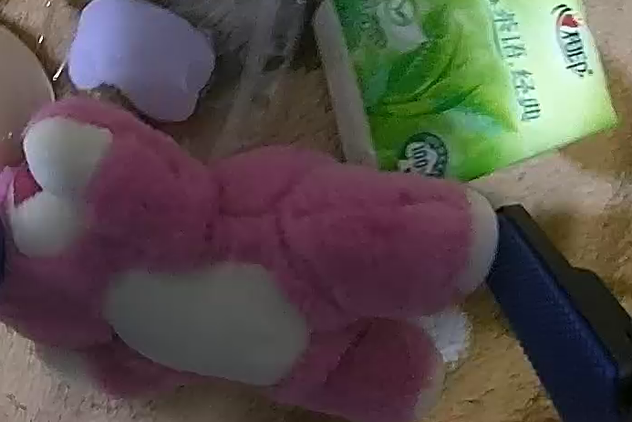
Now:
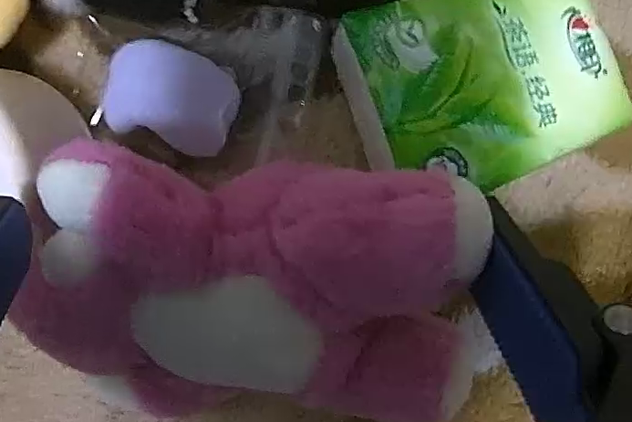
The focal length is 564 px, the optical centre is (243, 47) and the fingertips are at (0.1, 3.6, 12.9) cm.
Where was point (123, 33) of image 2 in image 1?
out of view
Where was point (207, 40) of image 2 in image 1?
[183, 0]
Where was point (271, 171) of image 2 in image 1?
[280, 156]
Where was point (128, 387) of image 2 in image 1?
[82, 363]
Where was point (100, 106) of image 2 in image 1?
[65, 61]
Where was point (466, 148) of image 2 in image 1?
[447, 136]
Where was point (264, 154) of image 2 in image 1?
[232, 125]
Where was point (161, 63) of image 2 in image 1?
[136, 21]
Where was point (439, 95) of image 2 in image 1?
[424, 79]
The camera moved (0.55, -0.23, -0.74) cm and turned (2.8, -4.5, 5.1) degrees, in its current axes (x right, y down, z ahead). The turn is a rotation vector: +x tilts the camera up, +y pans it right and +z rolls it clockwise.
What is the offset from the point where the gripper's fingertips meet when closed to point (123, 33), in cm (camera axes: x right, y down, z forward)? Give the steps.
Match in image 1: out of view, so can't triangulate
Estimated depth ~ 17.8 cm
Right of the camera = (x - centre x) * depth / focal length = (123 - 243) * 17.8 / 564 = -3.8 cm
Down from the camera = (y - centre y) * depth / focal length = (33 - 47) * 17.8 / 564 = -0.4 cm
From the fingertips = (right, down, depth) - fingertips = (-3.8, -0.4, 17.8) - (0.1, 3.6, 12.9) = (-3.9, -4.0, 4.9) cm
Would closing now pinch that exact spot? no
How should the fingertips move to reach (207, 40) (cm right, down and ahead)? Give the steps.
Match in image 1: (183, 0)
Lens distortion: small
Without the rotation = (183, 0) rotated by (-2.8, 4.5, -5.1) degrees = (225, 31)
Parallax in x = 225 - 207 = 18 px
Pixels from centre = 225 - 243 = -18 px
Depth = (focal length * move right - pixels from centre * move ahead) / parallax = (564 * 0.55 - (-18) * (-0.74)) / 18 = (310.2 - 13.32) / 18 = 296.88 / 18 = 16.5 cm
Right of the camera = (x - centre x) * depth / focal length = (207 - 243) * 16.5 / 564 = -1.1 cm
Down from the camera = (y - centre y) * depth / focal length = (40 - 47) * 16.5 / 564 = -0.2 cm
From the fingertips = (right, down, depth) - fingertips = (-1.1, -0.2, 16.5) - (0.1, 3.6, 12.9) = (-1.2, -3.8, 3.6) cm
Would closing now pinch that exact spot? no
